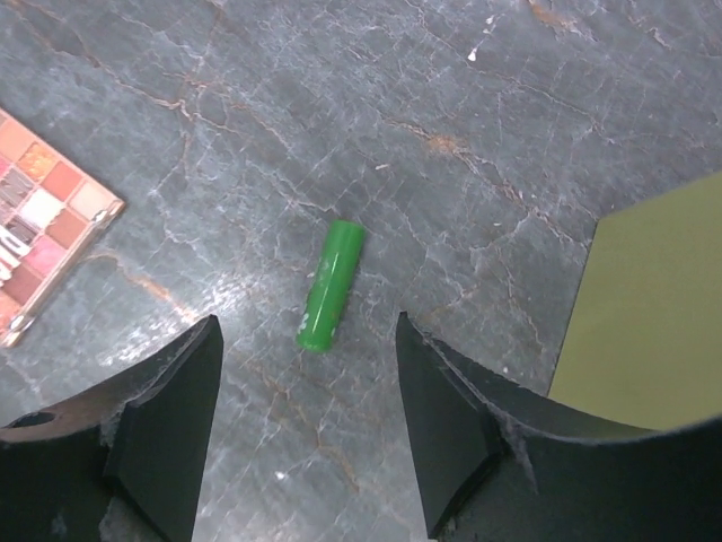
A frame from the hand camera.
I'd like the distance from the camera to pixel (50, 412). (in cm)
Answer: 7.4 cm
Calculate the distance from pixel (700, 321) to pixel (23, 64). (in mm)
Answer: 356 mm
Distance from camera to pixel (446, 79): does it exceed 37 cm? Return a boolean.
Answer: false
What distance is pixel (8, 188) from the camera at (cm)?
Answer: 25.0 cm
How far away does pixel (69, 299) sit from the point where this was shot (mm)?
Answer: 253 mm
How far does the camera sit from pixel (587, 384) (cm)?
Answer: 23.6 cm
